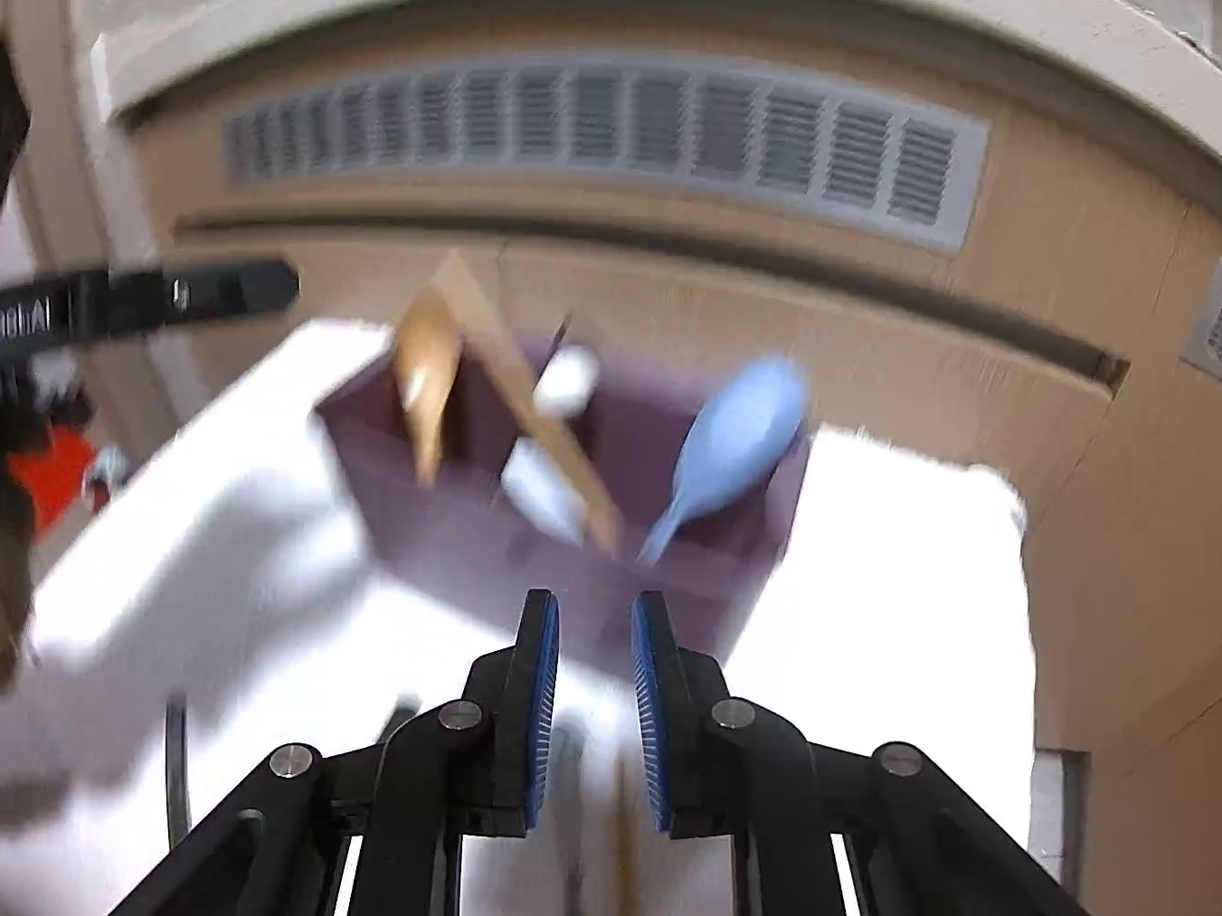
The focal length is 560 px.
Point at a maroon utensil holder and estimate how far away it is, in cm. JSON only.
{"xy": [453, 538], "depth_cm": 20.4}
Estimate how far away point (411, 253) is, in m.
0.395
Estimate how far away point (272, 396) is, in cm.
39.2
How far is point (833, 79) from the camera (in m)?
0.221
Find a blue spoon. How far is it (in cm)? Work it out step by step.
Location: (744, 428)
Edge pixels: (684, 440), (754, 486)
Size in the image = sqrt((754 - 684)^2 + (486 - 440)^2) = 84 px
True size ≈ 3.0 cm
Distance = focal length * true size / size in the image = 560 * 3.0 / 84 = 20.0 cm
